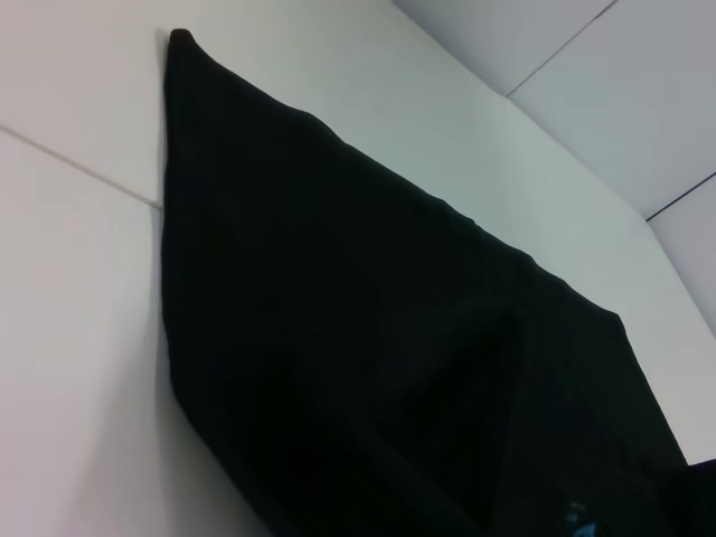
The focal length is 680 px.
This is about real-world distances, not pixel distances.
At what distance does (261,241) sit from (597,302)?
1.556ft

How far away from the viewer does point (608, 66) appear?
960 millimetres

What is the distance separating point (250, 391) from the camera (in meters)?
0.287

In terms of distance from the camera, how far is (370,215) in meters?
0.459

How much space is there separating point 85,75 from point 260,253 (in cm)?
12.2

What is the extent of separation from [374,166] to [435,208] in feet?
0.222

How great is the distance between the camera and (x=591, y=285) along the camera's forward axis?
73.5cm

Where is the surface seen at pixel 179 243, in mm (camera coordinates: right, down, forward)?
(-78, -14, 312)

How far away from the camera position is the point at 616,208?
41.92 inches

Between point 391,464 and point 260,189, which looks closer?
point 391,464

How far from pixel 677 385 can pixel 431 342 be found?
0.452 metres

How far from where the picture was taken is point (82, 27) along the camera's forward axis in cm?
36.3

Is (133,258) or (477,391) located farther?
(477,391)

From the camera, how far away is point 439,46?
0.879 meters

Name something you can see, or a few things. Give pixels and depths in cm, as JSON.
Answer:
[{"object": "shirt", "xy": [380, 358], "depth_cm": 36.8}]

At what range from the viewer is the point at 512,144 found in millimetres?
852

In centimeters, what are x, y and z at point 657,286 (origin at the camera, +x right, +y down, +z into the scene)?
(42.2, 1.9, 94.8)
